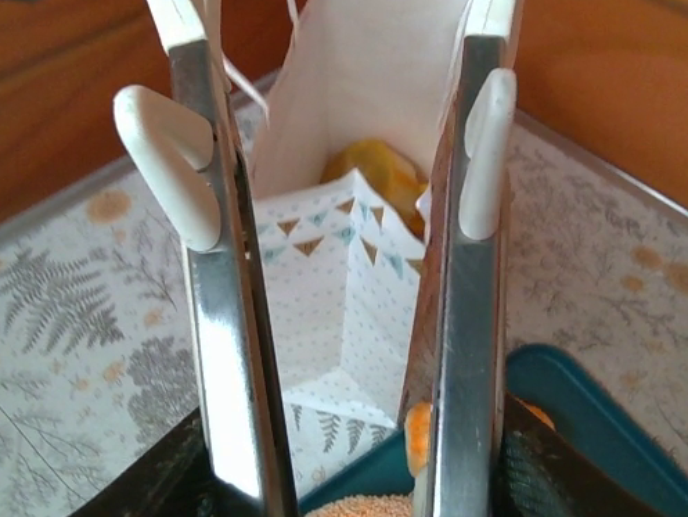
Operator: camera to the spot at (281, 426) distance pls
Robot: I'd estimate 7.6 cm.
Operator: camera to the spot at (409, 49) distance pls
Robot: I'd estimate 37.2 cm.
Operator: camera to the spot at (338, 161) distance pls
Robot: I'd estimate 46.0 cm.
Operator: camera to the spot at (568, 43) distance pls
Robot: I'd estimate 59.4 cm.
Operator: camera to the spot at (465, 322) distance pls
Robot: I'd estimate 7.7 cm.
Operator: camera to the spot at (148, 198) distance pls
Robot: I'd estimate 58.4 cm.
